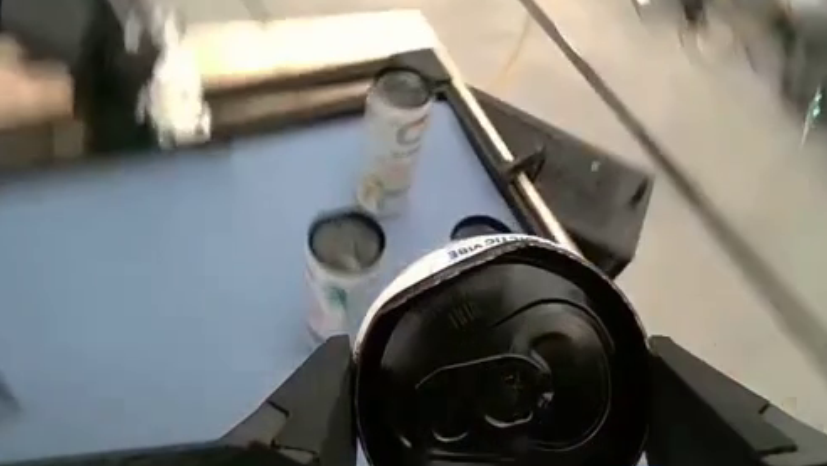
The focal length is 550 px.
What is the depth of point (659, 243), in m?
1.810
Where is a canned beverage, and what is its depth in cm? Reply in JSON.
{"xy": [400, 93], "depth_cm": 47.3}
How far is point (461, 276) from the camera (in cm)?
9.5
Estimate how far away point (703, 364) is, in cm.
8.9
